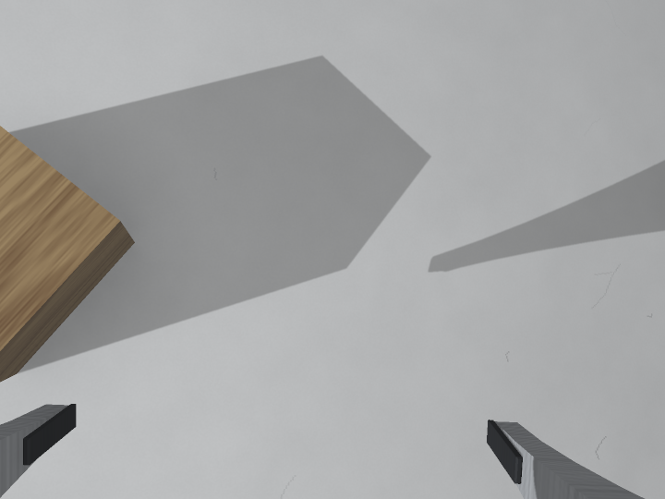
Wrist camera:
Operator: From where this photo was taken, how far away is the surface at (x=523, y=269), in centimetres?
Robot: The surface at (x=523, y=269) sits about 24.4 cm away.
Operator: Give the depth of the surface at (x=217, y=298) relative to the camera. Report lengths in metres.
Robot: The camera is 0.204 m from the surface at (x=217, y=298).
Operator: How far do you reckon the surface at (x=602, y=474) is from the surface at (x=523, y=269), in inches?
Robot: 4.0 in or so.
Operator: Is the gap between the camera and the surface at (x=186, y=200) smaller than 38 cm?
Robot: yes
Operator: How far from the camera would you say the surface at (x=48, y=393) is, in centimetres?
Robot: Looks like 18.5 cm.
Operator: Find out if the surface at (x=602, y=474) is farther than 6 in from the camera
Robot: yes
